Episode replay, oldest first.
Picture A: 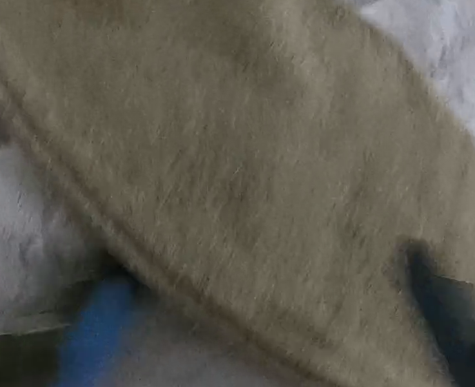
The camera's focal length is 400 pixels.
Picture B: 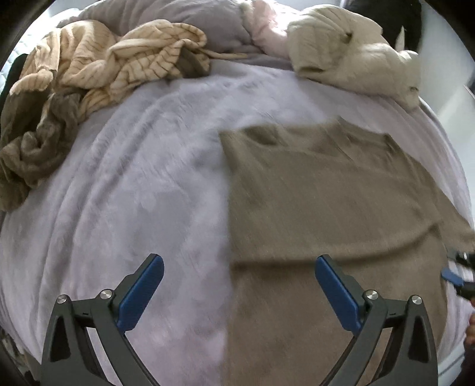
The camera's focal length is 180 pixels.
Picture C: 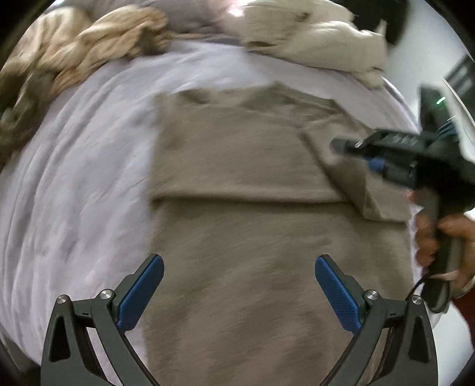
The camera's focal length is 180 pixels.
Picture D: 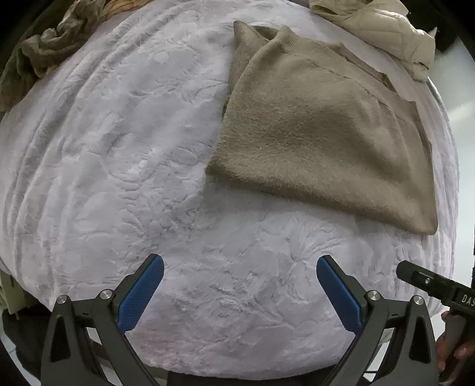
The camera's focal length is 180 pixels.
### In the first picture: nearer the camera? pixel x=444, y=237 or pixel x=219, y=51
Pixel x=219, y=51

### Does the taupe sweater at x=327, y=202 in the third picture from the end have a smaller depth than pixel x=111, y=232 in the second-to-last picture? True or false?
False

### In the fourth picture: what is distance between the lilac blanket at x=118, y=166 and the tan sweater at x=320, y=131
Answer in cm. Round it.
21 centimetres

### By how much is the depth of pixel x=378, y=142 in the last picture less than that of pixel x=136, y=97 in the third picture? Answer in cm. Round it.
4 centimetres

